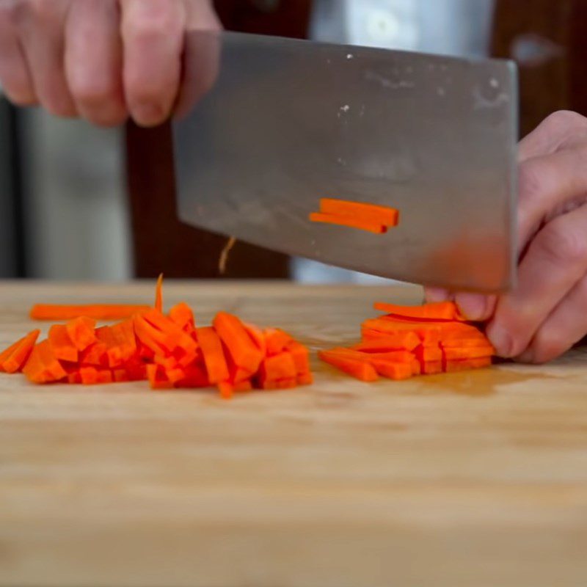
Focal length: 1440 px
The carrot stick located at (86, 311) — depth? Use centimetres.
90.4
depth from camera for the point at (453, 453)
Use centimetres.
65.8
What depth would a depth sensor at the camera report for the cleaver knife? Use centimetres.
79.7
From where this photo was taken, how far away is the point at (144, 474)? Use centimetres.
64.0
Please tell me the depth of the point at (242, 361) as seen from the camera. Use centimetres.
72.3
